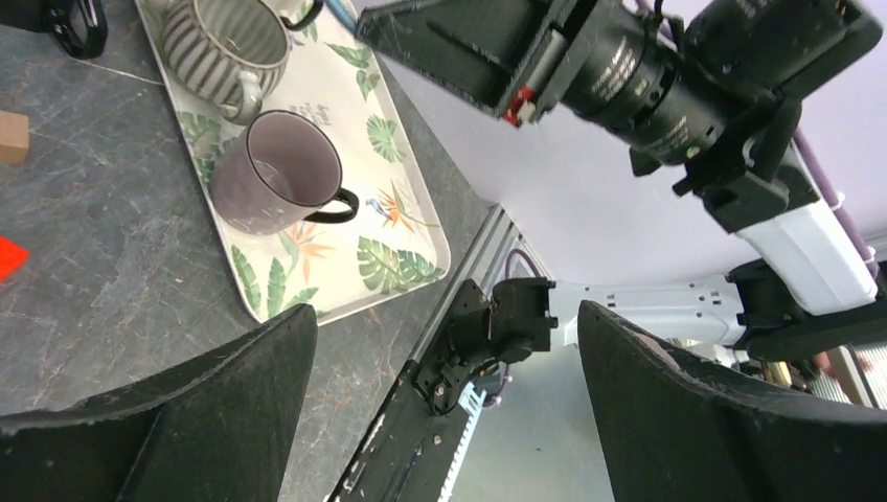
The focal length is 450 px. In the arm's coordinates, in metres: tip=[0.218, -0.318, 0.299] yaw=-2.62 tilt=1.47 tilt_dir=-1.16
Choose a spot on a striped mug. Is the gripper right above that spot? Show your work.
Striped mug: at (232, 60)
Where the gripper would land: (152, 424)
Error right in the picture: about -0.049 m (measured in the arm's xy plane; from this camera angle, the point appears right of the landing spot)
Error up in the picture: about 0.274 m
Picture right, in the arm's axes = (cos(yaw), sin(yaw)) = (cos(-2.62), sin(-2.62)) = (-0.867, -0.498)
Picture up, in the arm's axes = (-sin(yaw), cos(yaw)) = (0.498, -0.867)
Move = error right * picture right + error up * picture up = -0.049 * (-0.867, -0.498) + 0.274 * (0.498, -0.867) = (0.179, -0.213) m
New position = tip + move = (0.218, -0.318) + (0.179, -0.213) = (0.397, -0.531) m
Length of the move = sqrt(0.179^2 + (-0.213)^2) = 0.278 m
Lined up (within 0.02 m)? 0.278 >= 0.02, so no
